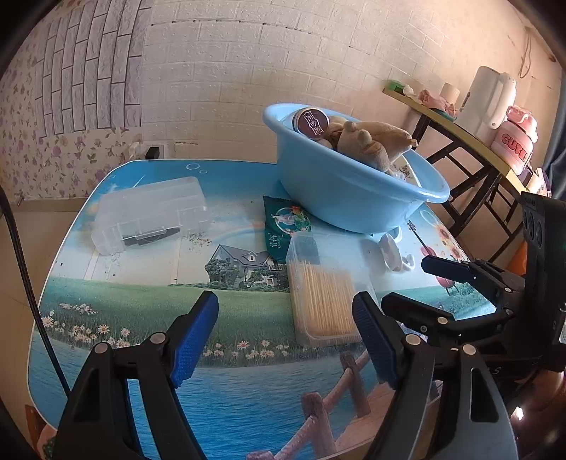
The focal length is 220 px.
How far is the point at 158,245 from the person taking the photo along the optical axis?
17.3 centimetres

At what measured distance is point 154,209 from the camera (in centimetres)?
16.2

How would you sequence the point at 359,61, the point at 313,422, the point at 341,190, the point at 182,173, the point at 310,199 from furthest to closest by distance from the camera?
the point at 359,61
the point at 182,173
the point at 310,199
the point at 341,190
the point at 313,422

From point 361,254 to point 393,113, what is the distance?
80.0 centimetres

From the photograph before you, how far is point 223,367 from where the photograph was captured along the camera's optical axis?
11.9cm

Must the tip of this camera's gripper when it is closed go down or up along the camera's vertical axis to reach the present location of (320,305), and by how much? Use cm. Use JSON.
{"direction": "down", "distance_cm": 2.1}

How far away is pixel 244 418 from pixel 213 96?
2.612 feet

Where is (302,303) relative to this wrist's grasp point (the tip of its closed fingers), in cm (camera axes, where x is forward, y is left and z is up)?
(3.7, -1.5, -1.8)

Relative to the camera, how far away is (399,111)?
704 mm

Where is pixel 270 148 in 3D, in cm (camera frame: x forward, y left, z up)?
(78.4, 5.3, 33.7)

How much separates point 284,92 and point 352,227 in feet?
2.06

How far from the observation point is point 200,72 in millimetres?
520

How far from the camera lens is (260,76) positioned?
0.57 metres

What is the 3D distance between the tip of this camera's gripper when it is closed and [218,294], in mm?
58

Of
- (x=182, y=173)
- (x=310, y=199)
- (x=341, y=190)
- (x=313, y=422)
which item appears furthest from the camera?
(x=182, y=173)

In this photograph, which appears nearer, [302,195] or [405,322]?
[405,322]

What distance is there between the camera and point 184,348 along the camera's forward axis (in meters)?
0.07

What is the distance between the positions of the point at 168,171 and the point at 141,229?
13.9cm

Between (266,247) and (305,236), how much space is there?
0.135 feet

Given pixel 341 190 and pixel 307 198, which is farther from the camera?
pixel 307 198

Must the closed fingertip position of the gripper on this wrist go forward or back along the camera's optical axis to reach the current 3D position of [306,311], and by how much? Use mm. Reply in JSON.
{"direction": "forward", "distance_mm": 32}

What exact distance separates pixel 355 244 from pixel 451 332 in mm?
154

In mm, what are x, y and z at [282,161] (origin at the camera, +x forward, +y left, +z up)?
(238, 3, 85)

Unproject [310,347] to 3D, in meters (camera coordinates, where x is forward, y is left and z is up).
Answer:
(0.142, -0.019, -0.080)

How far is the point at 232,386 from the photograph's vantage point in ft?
0.36

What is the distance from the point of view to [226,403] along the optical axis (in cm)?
10.2

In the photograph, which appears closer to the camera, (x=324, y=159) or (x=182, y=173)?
(x=324, y=159)
